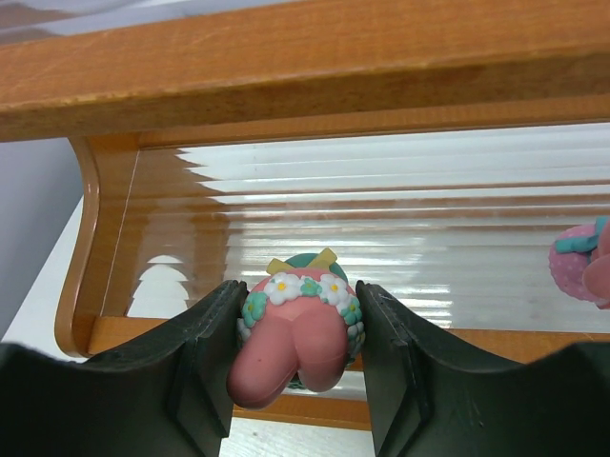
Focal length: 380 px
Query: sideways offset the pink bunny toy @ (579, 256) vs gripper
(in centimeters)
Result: Right by 11.5 centimeters
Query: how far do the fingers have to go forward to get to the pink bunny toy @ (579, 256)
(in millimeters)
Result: About 6 millimeters
